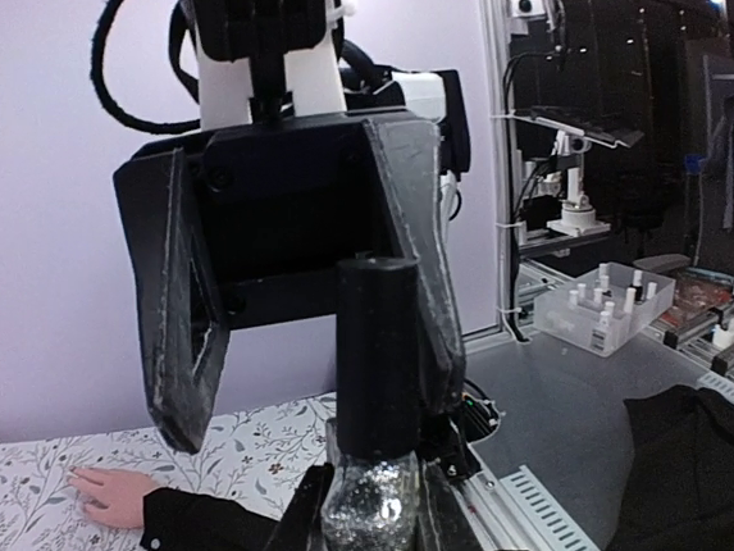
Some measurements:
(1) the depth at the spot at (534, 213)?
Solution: 126.7 cm
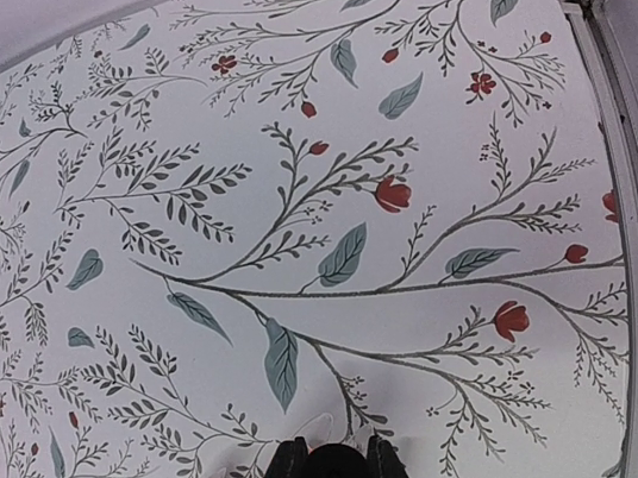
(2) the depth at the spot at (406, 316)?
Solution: 16.2 cm
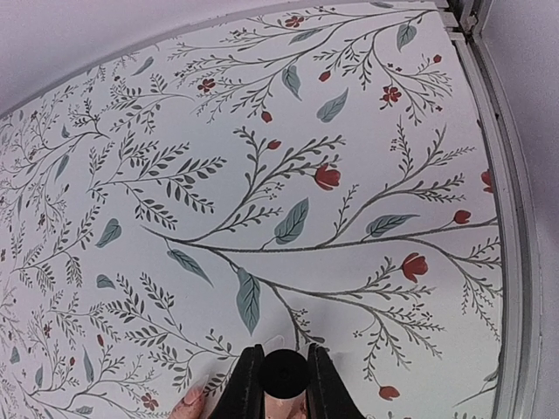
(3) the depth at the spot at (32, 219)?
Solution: 24.9 cm
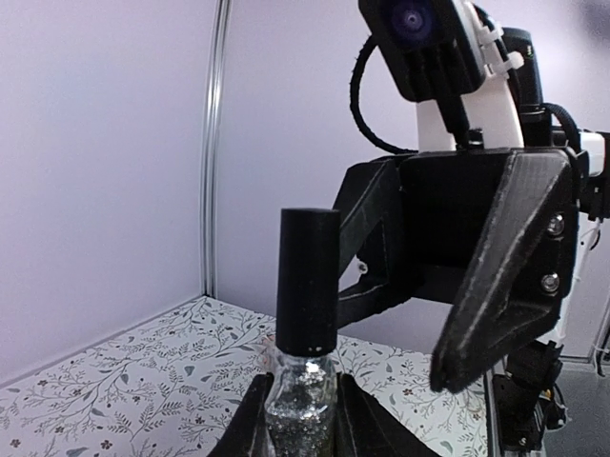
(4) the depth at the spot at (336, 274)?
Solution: 7.5 cm
